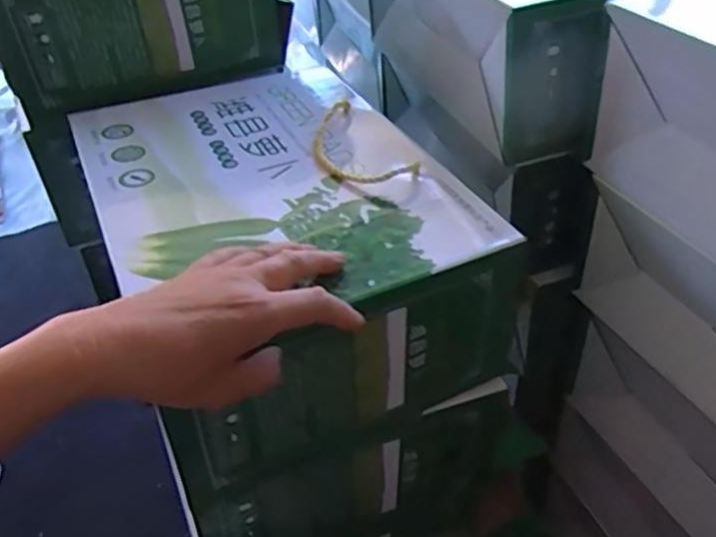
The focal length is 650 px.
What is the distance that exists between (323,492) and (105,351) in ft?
0.90

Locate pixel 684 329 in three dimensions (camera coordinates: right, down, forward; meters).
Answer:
(0.270, 0.050, 0.536)

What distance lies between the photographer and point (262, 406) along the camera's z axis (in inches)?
16.75

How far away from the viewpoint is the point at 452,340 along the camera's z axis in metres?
0.48

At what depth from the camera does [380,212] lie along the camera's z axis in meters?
0.48

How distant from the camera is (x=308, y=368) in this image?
42.4 cm

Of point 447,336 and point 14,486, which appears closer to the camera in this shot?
point 447,336

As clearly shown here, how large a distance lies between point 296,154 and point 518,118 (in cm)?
18.9

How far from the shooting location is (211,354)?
0.34 meters

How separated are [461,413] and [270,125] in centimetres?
29.9

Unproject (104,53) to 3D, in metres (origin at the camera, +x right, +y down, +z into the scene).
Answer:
(-0.235, -0.200, 0.604)

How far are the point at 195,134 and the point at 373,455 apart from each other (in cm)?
31.2

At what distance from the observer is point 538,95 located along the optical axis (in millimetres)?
530

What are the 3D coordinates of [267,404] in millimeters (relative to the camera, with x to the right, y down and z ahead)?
(-57, 86, 426)

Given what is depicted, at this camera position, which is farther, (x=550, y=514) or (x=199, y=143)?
(x=550, y=514)

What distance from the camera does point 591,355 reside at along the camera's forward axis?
65.7 centimetres

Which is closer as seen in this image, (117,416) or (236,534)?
(236,534)

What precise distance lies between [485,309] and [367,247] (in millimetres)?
101

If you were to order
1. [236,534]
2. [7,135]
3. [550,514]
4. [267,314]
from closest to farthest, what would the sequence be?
1. [267,314]
2. [236,534]
3. [550,514]
4. [7,135]

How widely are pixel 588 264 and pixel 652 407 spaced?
0.15 metres

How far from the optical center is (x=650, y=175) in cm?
49.6

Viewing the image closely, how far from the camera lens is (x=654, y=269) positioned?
536 mm

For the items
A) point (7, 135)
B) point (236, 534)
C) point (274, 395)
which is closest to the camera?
point (274, 395)
